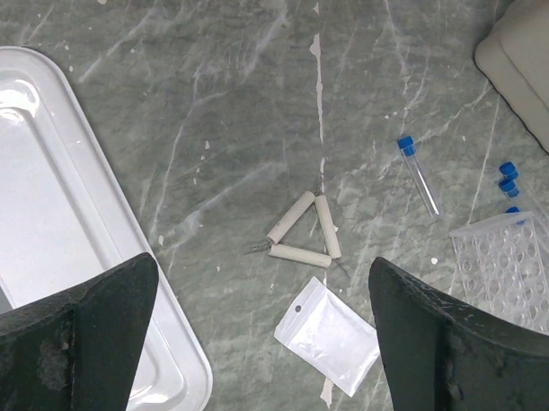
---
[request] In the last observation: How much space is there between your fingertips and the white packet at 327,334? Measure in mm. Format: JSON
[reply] {"answer_mm": 201}
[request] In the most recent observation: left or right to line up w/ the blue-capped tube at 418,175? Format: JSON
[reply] {"answer": "right"}
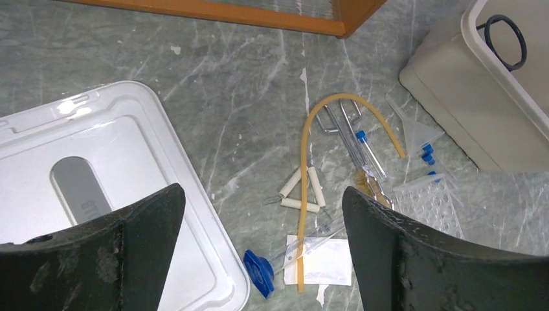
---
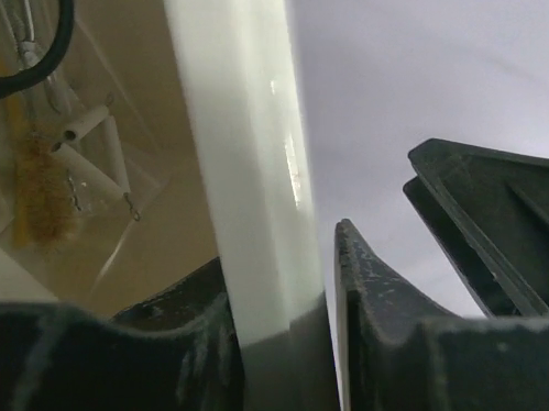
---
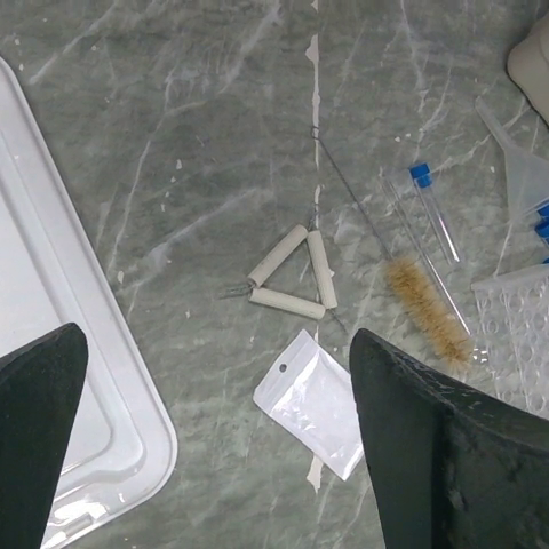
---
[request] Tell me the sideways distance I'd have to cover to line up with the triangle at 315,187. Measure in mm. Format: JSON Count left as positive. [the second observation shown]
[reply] {"left_mm": -62}
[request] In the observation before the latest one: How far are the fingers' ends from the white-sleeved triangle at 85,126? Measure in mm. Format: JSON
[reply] {"answer_mm": 200}
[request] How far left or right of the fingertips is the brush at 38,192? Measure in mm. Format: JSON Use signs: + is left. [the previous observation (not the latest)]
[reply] {"left_mm": 180}
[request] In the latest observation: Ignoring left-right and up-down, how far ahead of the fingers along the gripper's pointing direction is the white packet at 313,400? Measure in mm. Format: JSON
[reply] {"answer_mm": 68}
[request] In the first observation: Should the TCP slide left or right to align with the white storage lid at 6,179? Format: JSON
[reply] {"answer": "left"}
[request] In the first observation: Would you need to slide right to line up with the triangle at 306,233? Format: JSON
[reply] {"answer": true}
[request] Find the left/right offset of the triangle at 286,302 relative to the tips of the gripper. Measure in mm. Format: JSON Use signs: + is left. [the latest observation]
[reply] {"left_mm": -39}
